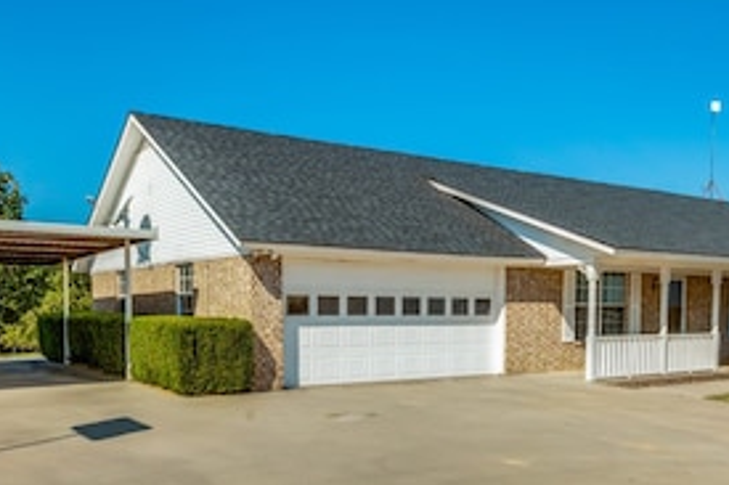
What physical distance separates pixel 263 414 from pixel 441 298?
22.8 ft

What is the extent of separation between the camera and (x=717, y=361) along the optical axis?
20213 mm

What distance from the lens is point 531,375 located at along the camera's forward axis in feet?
60.6

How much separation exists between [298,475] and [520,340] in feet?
39.6

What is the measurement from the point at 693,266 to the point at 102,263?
53.6 ft

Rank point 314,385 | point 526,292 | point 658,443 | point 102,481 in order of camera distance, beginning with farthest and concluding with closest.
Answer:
point 526,292, point 314,385, point 658,443, point 102,481

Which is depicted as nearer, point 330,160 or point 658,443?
point 658,443

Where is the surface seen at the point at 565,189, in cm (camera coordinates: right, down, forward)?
(628, -153, 2539)

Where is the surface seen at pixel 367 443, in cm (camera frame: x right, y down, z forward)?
(3, 247, 942)

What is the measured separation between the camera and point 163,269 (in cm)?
1914

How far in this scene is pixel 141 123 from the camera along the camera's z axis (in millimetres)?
19144

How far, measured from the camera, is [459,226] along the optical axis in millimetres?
19605

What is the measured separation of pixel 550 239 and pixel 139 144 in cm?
1030

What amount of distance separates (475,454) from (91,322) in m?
13.3

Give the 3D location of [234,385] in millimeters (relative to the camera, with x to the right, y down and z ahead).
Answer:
(-2394, 2663, 14337)

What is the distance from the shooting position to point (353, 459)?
842cm

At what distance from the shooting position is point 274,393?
14640 mm

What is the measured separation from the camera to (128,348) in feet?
54.6

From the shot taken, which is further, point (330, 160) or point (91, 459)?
point (330, 160)

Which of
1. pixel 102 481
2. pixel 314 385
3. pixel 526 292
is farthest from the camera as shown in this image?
pixel 526 292

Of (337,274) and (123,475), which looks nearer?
(123,475)

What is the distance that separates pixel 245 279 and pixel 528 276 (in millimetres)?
7419

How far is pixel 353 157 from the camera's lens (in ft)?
73.8
